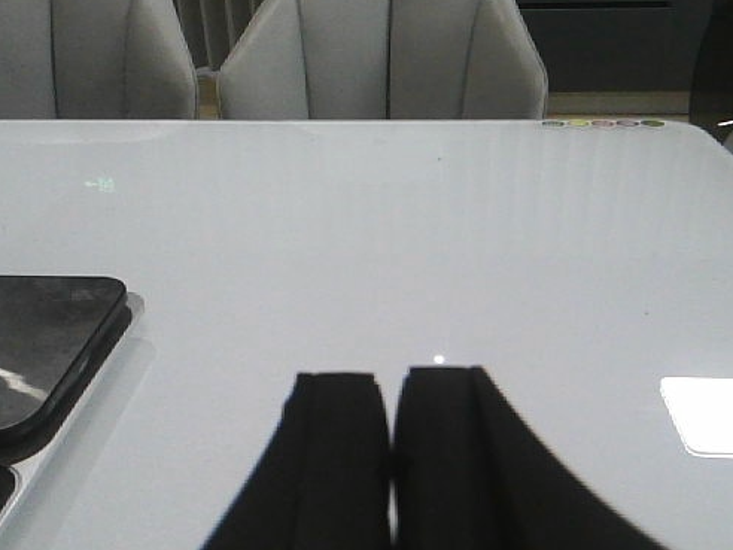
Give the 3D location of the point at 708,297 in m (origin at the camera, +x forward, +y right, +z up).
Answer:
(0.495, 0.229, -0.015)

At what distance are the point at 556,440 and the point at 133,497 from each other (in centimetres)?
20.7

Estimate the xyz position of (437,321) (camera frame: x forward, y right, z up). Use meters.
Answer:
(0.477, 0.046, -0.030)

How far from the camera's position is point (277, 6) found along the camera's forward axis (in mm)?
1075

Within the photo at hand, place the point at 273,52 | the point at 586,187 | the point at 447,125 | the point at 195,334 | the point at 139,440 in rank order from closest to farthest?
the point at 139,440
the point at 195,334
the point at 586,187
the point at 447,125
the point at 273,52

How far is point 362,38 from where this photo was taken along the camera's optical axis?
1.110 meters

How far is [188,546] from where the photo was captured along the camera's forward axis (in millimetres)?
329

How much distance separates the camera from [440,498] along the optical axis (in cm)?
8.8

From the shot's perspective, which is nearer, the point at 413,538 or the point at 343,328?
the point at 413,538

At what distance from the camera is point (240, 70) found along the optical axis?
1052 mm

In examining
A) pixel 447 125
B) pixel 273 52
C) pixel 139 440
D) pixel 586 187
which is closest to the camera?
pixel 139 440

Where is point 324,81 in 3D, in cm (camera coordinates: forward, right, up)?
(111.4, -6.6, 29.8)

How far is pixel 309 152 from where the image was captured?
0.772m

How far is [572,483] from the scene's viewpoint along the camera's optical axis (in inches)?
3.31

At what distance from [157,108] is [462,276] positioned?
0.709 meters

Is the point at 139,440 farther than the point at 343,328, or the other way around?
the point at 343,328

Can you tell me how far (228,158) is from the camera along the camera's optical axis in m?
0.760

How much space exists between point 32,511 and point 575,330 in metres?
0.315

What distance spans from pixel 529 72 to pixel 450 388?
3.069ft

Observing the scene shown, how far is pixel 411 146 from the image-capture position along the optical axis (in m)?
0.776

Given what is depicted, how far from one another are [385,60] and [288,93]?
0.161 metres

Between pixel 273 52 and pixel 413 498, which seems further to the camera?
pixel 273 52

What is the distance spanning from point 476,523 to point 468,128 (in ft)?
2.518
